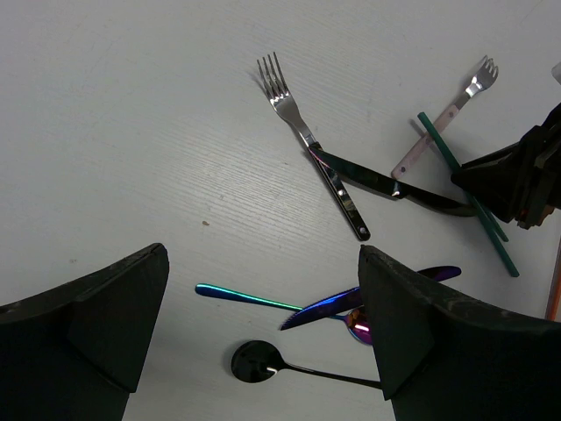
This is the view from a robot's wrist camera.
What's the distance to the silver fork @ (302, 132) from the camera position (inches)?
roughly 14.1 inches

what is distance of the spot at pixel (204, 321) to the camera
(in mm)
roughly 324 millimeters

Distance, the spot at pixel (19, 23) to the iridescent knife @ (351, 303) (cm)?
roughly 41.1 centimeters

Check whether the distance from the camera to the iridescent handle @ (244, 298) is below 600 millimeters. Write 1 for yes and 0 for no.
1

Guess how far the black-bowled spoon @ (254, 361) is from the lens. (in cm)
roughly 31.8 centimeters

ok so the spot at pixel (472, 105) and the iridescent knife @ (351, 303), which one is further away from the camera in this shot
the spot at pixel (472, 105)

